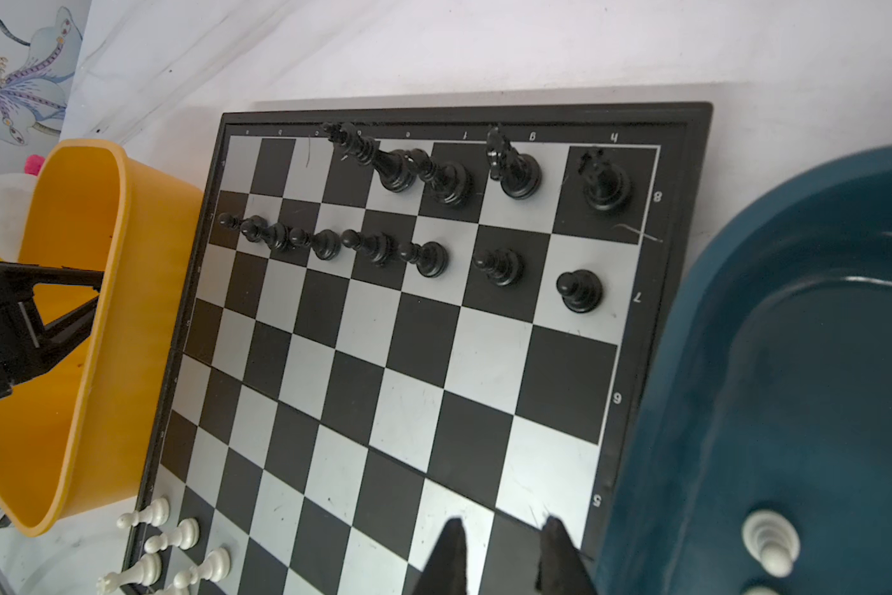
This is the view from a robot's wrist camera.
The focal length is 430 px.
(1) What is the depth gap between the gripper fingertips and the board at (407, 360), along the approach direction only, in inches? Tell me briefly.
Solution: I'd say 4 in.
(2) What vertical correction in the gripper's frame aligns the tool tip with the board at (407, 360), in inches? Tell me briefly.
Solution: The gripper should go 1 in down.
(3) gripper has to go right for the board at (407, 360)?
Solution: No.
